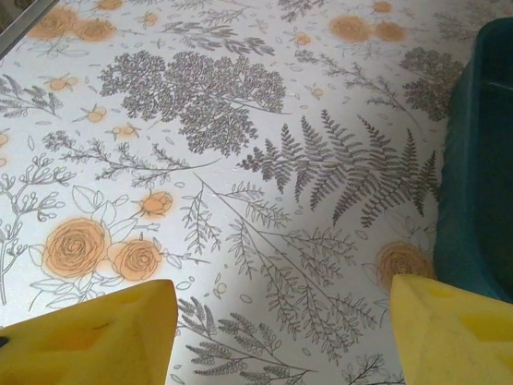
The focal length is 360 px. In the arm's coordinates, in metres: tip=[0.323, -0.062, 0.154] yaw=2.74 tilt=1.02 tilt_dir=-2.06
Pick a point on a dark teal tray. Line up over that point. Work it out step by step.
Dark teal tray: at (502, 242)
Spot straight below the gripper: (254, 346)
Gap right in the picture ≈ 0.174 m
Gap up in the picture ≈ 0.064 m
Picture right, in the arm's axes = (cos(yaw), sin(yaw)) = (cos(2.74), sin(2.74)) = (-0.920, 0.391)
Picture up, in the arm's axes = (-sin(yaw), cos(yaw)) = (-0.391, -0.920)
Move = gap right × picture right + gap up × picture up = 0.174 × (-0.920, 0.391) + 0.064 × (-0.391, -0.920) = (-0.185, 0.009) m
Target = tip + move = (0.323, -0.062) + (-0.185, 0.009) = (0.138, -0.053) m
Length of the move = √((-0.185)² + 0.009²) = 0.185 m
Lined up to begin with (within 0.02 m)? 0.185 ≥ 0.02, so no
